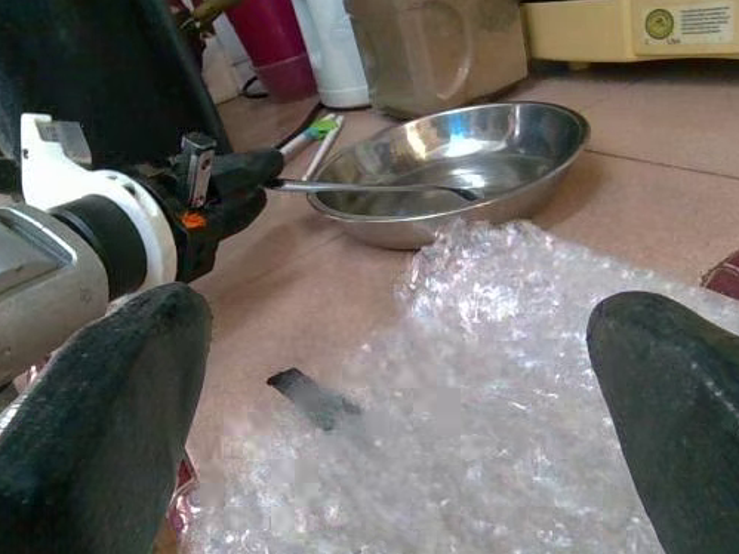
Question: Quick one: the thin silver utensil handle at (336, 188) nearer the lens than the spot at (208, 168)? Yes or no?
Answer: No.

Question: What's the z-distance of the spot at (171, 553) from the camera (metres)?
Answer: About 0.177 m.

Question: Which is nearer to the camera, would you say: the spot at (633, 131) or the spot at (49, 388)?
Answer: The spot at (49, 388).

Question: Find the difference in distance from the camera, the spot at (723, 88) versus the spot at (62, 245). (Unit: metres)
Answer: About 0.148 m.

